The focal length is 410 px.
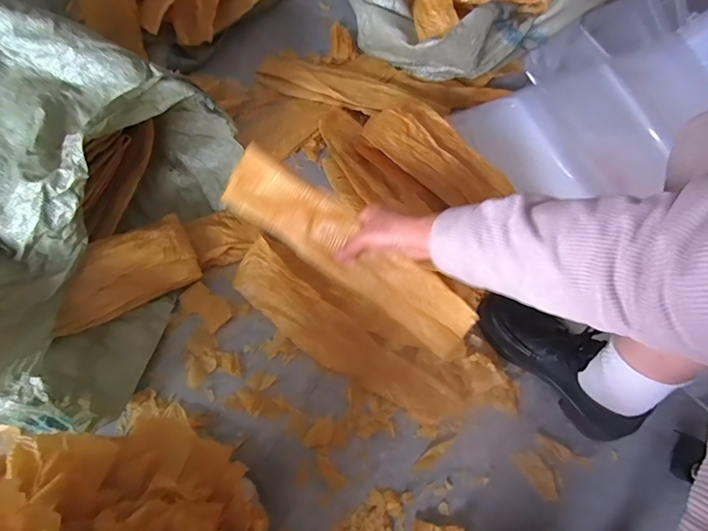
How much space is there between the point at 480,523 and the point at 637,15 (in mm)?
919

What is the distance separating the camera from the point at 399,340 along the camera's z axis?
0.589 meters

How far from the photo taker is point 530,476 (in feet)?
1.857

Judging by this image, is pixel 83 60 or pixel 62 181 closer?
pixel 62 181

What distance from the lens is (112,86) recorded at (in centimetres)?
50.6

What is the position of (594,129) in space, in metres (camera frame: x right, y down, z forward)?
(0.406, -0.229, 0.699)

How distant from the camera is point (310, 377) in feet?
1.920

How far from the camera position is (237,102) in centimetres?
68.8

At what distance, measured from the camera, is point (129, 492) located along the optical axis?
38.3 centimetres

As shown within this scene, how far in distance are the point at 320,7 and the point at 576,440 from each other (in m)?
0.855

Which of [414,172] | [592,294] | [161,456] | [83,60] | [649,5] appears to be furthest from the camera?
[649,5]

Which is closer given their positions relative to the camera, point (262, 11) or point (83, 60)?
point (83, 60)

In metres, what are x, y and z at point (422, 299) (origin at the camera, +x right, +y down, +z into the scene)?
(0.079, 0.040, 0.482)

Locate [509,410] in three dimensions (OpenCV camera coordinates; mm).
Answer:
(220, 205, 586)

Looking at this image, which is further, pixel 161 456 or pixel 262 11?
pixel 262 11

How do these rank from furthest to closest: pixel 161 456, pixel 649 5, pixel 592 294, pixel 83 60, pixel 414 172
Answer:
pixel 649 5, pixel 414 172, pixel 83 60, pixel 161 456, pixel 592 294

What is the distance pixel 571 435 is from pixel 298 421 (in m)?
0.385

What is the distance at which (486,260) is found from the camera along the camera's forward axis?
37.9 cm

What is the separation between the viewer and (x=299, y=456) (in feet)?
1.818

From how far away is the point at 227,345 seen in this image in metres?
0.587

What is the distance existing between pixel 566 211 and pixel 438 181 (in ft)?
1.028

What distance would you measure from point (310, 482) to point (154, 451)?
0.712 ft

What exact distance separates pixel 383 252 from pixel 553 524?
0.429 metres
